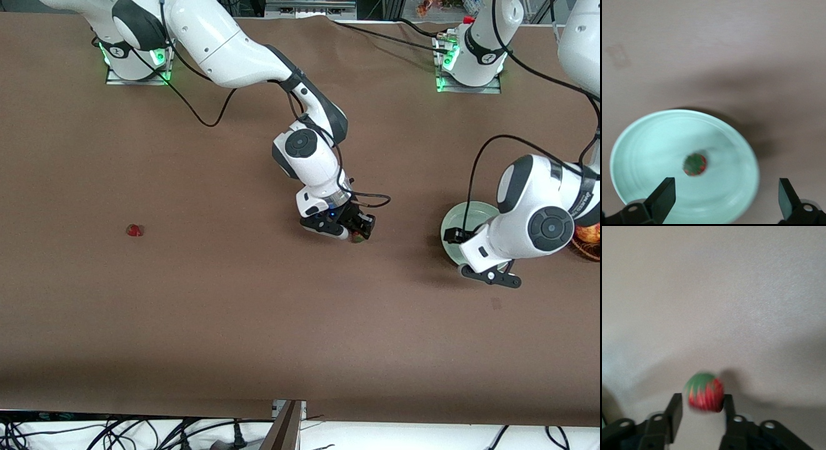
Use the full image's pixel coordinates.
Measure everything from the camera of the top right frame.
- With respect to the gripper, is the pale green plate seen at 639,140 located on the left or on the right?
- Going by the photo, left.
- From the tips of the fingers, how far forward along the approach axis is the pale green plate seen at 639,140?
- The pale green plate seen at 639,140 is 7.5 centimeters ahead.
